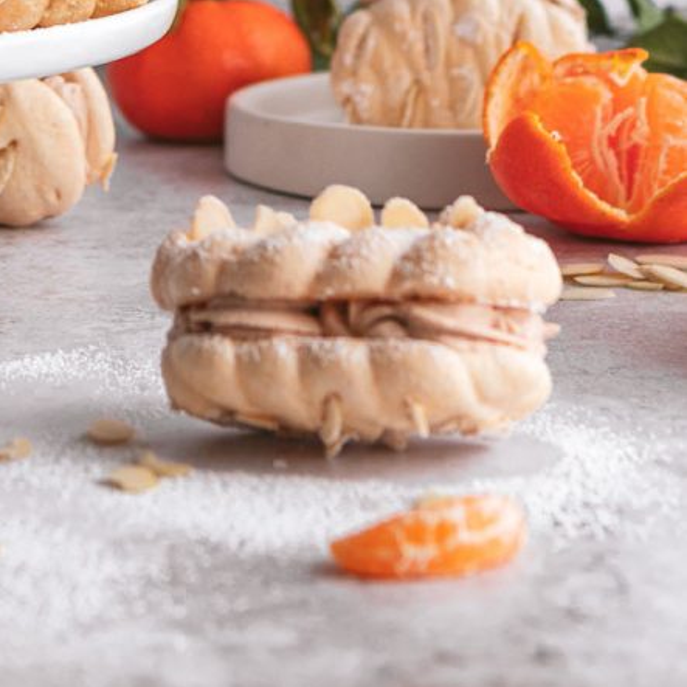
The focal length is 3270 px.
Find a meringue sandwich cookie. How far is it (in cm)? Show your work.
Location: (355, 324)
Opposite edges: (155, 300), (552, 327)
Apparent span = sqrt((552 - 155)**2 + (327 - 300)**2) = 398 px
True span ~ 7.2 cm
Depth = focal length * true span / apparent span = 3270 * 7.2 / 398 = 59.2 cm
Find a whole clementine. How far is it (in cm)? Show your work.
Location: (207, 67)
Opposite edges: (123, 110), (293, 20)
Apparent span = sqrt((293 - 123)**2 + (110 - 20)**2) = 192 px
True span ~ 5.7 cm
Depth = focal length * true span / apparent span = 3270 * 5.7 / 192 = 97.1 cm
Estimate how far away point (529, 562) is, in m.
0.57
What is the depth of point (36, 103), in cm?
79.0
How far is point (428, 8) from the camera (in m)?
0.85
